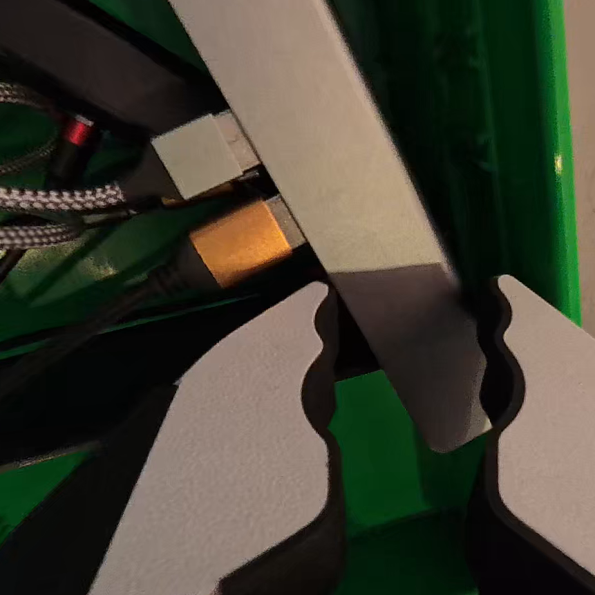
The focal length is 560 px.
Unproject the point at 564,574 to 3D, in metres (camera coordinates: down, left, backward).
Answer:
(0.032, -0.031, -0.058)

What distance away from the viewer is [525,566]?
6.2 centimetres

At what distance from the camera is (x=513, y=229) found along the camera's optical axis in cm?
12.9

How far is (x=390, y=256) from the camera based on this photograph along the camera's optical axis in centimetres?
12.5

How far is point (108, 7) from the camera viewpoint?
7.35 inches

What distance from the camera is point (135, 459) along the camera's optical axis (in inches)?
3.33

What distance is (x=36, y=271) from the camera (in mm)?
214

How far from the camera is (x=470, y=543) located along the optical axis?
7.7cm

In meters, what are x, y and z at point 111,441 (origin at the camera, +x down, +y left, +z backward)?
(0.021, 0.026, -0.089)

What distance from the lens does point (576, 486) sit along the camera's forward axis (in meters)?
0.068

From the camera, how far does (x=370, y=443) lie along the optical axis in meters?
0.244
